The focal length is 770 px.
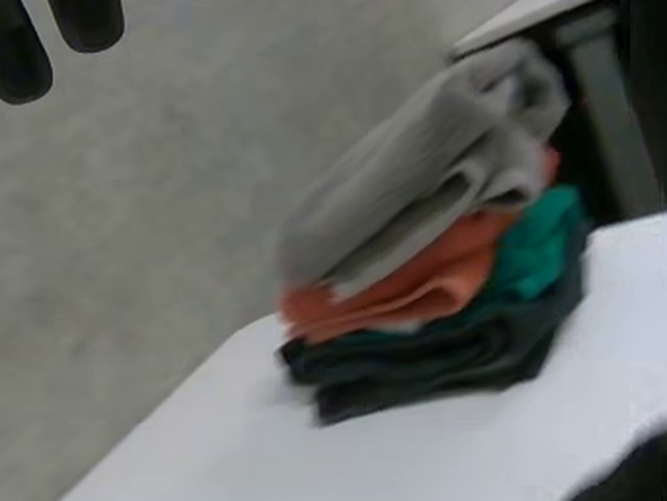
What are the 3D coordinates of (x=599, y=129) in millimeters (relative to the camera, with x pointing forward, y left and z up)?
(1660, -571, 259)

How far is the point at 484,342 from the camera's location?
529mm

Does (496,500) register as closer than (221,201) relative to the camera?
Yes

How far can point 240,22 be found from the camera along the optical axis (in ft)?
3.659

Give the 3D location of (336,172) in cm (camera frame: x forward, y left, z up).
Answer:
(57.4, -0.2, 5.8)

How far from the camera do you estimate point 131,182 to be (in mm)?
876

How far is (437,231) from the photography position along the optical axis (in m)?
0.505

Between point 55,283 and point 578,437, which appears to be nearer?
point 578,437

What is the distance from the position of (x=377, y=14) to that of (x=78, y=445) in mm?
1032

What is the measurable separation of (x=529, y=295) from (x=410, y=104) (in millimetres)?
157

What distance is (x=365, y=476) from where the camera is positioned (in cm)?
50.4

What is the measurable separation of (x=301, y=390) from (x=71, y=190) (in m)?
0.335

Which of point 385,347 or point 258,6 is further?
point 258,6

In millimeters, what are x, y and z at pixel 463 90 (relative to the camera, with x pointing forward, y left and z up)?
(474, -79, 98)

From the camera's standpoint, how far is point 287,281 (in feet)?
1.933

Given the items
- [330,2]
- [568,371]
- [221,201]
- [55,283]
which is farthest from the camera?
[330,2]

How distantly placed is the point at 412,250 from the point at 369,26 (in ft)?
3.325

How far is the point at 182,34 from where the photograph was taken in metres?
1.006

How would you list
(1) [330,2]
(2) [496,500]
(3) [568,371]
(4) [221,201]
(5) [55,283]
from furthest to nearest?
1. (1) [330,2]
2. (4) [221,201]
3. (5) [55,283]
4. (3) [568,371]
5. (2) [496,500]

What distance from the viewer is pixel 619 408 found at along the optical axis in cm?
45.3

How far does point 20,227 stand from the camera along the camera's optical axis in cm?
74.3

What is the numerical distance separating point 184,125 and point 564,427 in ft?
2.167

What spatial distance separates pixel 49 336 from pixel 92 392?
2.91 inches
